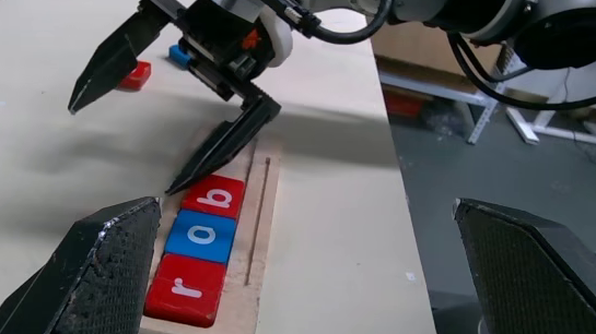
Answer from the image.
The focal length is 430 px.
Q: how far the red block @ (187, 284) from the blue block @ (199, 235)
No need to be exact.
A: about 0.03 meters
Q: The red block @ (187, 284) is how far from the camera? No need to be exact.
A: about 0.21 meters
Q: need width of the blue block @ (199, 235)
No need to be exact.
A: about 0.03 meters
